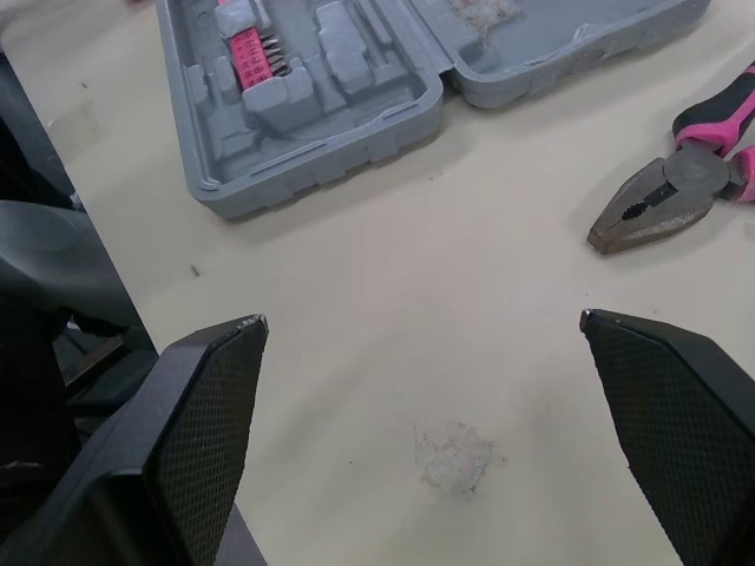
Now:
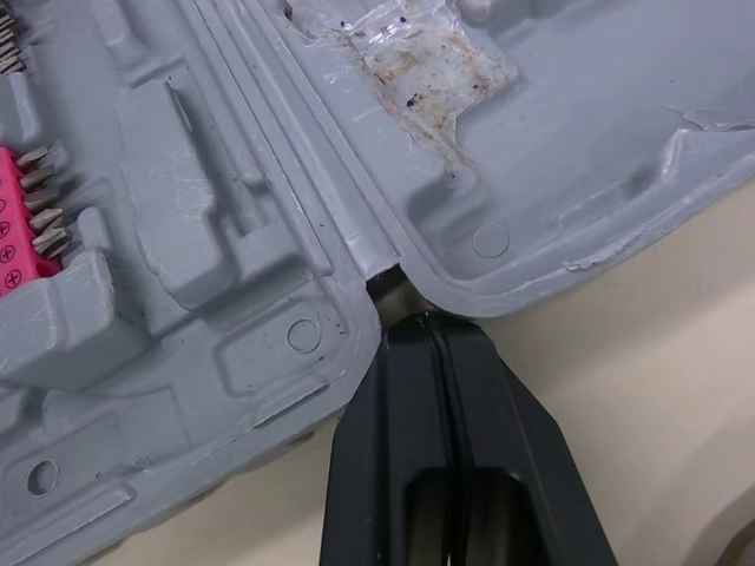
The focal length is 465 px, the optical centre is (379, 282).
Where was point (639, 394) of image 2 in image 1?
[582, 161]
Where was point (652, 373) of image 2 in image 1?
[588, 153]
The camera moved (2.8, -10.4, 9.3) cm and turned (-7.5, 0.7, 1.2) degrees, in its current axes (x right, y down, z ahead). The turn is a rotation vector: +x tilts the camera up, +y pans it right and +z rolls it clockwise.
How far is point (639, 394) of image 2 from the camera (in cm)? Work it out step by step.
Same point in image 1: (582, 161)
Lens distortion: small
Corrected for the turn = (582, 161) rotated by (7.5, -0.7, -1.2) degrees = (581, 90)
Parallax in y = 90 - 394 = -304 px
Pixels from centre = 90 - 282 = -192 px
Depth = (focal length · move down - pixels from centre · move ahead) / parallax = (465 · (-10.4) - (-192) · 9.3) / (-304) = (-4836 - (-1785.6)) / (-304) = -3050.4 / (-304) = 10.0 cm
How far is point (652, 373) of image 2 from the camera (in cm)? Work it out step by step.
Same point in image 1: (588, 153)
Lens distortion: small
Corrected for the turn = (588, 153) rotated by (7.5, -0.7, -1.2) degrees = (587, 81)
Parallax in y = 81 - 373 = -292 px
Pixels from centre = 81 - 282 = -201 px
Depth = (focal length · move down - pixels from centre · move ahead) / parallax = (465 · (-10.4) - (-201) · 9.3) / (-292) = (-4836 - (-1869.3)) / (-292) = -2966.7 / (-292) = 10.2 cm
